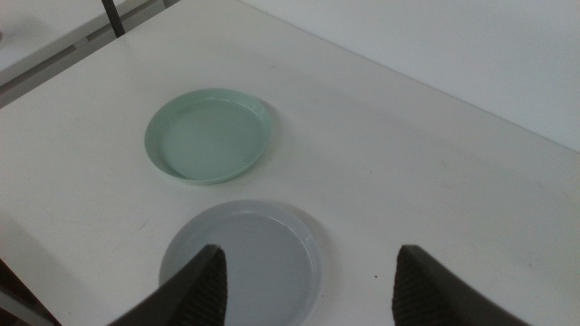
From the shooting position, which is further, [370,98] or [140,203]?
[370,98]

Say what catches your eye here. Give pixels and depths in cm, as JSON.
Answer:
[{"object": "grey bowl", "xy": [240, 263], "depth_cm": 49.6}]

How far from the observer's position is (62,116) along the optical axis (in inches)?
26.06

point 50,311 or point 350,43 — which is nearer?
point 50,311

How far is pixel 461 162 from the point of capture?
576 mm

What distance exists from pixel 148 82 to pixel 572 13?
0.610 metres

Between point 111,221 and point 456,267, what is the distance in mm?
438

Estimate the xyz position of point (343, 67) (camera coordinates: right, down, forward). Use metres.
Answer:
(0.090, -0.160, 0.692)

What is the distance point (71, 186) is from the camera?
22.85 inches

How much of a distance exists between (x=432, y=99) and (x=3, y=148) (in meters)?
0.667

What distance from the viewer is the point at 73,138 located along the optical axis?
63.4cm

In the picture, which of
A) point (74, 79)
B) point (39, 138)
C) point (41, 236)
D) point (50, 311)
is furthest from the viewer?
point (74, 79)

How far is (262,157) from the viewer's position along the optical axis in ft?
1.934

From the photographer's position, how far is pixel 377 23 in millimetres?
663

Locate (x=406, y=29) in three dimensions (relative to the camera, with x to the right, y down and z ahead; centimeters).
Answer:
(18.0, -20.5, 63.7)

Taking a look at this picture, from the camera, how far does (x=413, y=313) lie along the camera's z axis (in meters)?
0.103

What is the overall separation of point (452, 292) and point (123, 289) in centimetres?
47.9

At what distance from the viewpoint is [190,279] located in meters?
0.091
